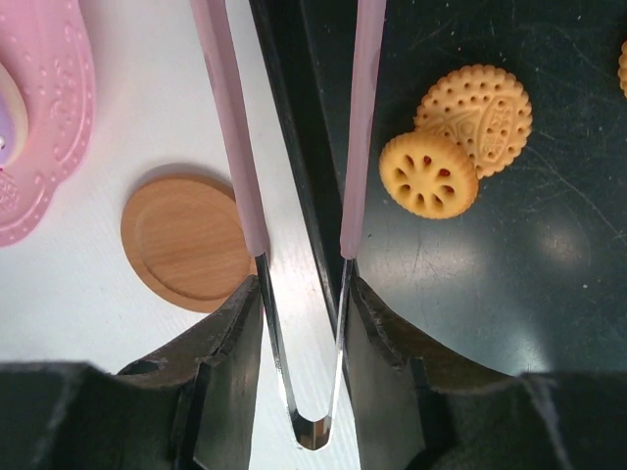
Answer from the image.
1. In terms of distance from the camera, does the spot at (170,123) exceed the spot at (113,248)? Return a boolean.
false
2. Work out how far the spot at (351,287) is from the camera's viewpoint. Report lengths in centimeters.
around 13.1 cm
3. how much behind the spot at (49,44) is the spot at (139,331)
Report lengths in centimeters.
around 8.8 cm
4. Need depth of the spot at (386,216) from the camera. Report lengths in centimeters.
around 21.7 cm
